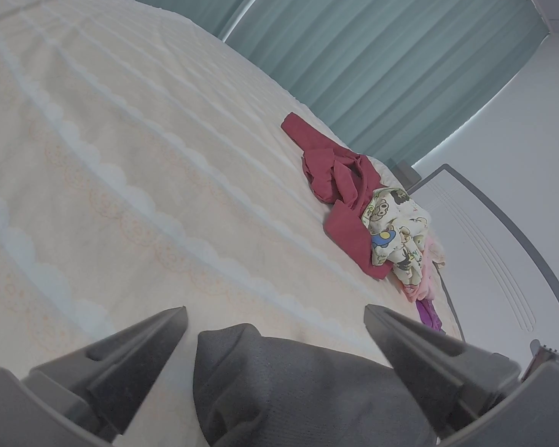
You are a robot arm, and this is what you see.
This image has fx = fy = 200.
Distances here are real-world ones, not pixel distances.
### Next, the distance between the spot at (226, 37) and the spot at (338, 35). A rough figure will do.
808 millimetres

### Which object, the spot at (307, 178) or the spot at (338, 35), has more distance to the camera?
the spot at (338, 35)

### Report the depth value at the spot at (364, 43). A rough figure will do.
971 millimetres

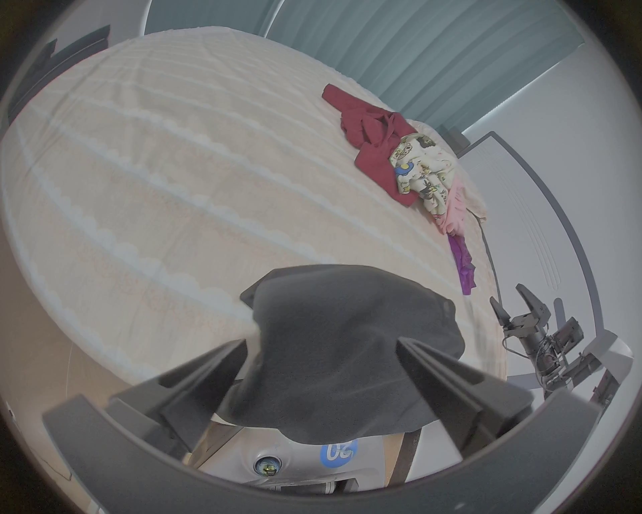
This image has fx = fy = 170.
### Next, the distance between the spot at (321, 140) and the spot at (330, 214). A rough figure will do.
161 millimetres

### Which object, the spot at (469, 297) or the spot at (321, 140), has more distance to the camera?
the spot at (469, 297)

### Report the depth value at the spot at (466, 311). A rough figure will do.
328 millimetres

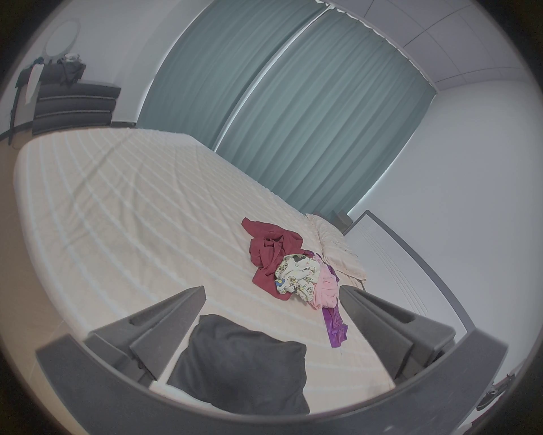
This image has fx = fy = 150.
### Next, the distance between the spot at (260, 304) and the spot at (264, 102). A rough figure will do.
1772 millimetres

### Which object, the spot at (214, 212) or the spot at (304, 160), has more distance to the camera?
the spot at (304, 160)

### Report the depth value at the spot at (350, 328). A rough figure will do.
521 millimetres

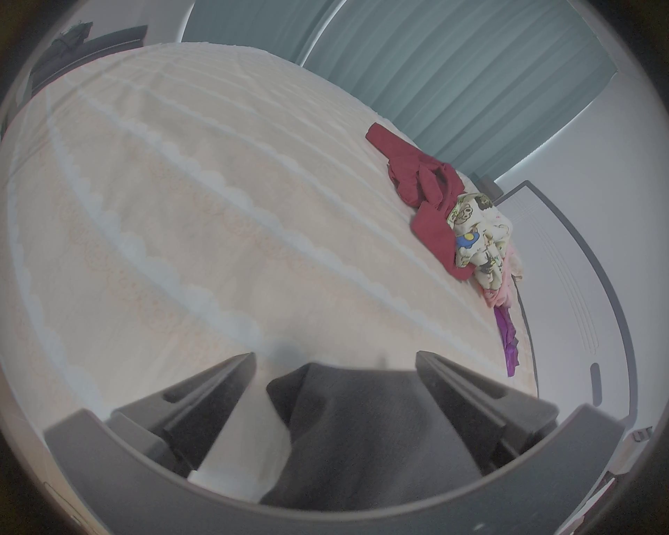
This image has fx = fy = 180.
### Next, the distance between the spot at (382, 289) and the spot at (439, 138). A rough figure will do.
1563 millimetres

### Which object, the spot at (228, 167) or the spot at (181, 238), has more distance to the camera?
the spot at (228, 167)

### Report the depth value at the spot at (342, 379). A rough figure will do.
105 millimetres

